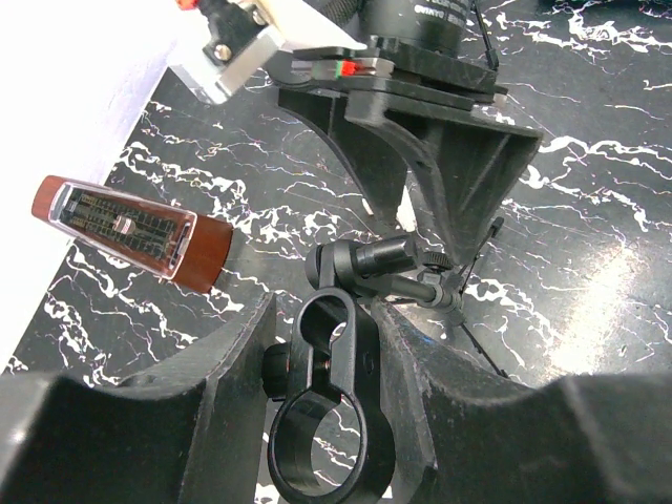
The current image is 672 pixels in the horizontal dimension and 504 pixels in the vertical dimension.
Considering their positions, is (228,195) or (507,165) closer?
(507,165)

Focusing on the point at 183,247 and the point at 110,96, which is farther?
the point at 110,96

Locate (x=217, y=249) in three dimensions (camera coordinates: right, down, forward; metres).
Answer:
(-0.132, -0.007, 0.492)

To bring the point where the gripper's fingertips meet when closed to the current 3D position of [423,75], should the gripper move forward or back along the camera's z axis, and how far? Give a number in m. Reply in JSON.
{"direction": "forward", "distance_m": 0.029}

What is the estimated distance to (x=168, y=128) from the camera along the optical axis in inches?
22.63

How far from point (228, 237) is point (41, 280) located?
0.957 ft

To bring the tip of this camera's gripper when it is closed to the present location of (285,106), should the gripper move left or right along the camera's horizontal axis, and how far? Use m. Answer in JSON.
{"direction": "left", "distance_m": 0.022}

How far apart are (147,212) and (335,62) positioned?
299 mm

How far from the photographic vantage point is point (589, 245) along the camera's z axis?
15.78 inches

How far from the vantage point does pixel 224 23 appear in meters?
0.151

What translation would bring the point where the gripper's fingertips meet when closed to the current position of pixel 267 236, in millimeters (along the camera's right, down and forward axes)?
(-72, -41, 349)

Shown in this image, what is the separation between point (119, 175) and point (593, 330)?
61.2 cm

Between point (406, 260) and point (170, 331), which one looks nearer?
point (406, 260)

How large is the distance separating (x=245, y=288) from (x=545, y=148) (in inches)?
14.46

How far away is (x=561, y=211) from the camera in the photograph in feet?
1.358

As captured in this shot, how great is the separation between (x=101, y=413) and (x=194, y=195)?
53.9 cm

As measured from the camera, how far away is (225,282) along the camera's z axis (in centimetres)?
50.1

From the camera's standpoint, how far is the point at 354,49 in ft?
0.562

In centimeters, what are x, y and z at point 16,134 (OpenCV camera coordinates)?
(-36.2, -14.0, 47.2)

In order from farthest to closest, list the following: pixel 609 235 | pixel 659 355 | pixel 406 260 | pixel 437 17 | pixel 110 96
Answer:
pixel 110 96
pixel 609 235
pixel 659 355
pixel 437 17
pixel 406 260

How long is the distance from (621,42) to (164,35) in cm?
56.9

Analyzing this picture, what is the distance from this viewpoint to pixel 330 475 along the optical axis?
424 mm

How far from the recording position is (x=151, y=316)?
20.50 inches

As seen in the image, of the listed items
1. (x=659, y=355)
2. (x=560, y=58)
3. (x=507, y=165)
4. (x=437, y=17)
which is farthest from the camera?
(x=560, y=58)

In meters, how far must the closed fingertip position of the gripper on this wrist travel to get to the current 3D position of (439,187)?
0.085

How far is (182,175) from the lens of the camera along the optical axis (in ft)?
1.810

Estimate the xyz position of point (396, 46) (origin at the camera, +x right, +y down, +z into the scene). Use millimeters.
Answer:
(27, -83, 162)
